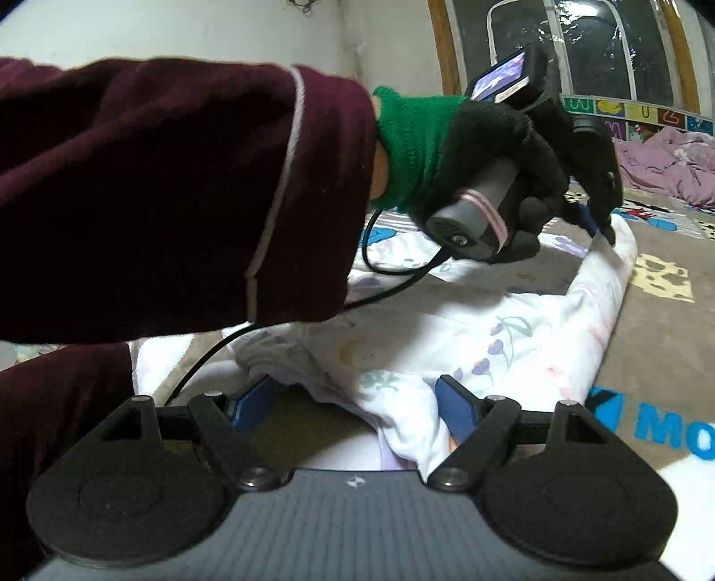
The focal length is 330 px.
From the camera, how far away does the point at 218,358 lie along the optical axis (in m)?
0.24

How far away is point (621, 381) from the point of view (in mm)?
157

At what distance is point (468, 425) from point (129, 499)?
0.10 metres

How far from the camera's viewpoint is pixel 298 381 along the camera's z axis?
188mm

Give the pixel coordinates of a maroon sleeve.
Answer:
(178, 188)

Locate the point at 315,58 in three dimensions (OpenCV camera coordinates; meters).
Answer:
(-0.266, -1.699, 1.855)

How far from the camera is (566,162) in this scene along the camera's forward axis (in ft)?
0.62

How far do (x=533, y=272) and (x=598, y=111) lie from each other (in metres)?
1.63

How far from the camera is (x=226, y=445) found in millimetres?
67

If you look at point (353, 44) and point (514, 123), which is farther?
point (353, 44)

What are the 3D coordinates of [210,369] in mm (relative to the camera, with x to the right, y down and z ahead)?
(-107, 50, 229)

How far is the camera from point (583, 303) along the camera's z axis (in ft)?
0.59

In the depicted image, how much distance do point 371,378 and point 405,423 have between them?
0.128ft

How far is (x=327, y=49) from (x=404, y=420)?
2.58m

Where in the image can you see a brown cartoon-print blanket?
(661, 339)

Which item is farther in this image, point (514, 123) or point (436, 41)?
point (436, 41)

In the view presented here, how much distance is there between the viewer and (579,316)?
16.9 centimetres

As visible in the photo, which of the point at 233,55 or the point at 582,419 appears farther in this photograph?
the point at 233,55

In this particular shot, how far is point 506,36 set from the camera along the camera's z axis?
1.27 meters

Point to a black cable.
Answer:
(396,295)
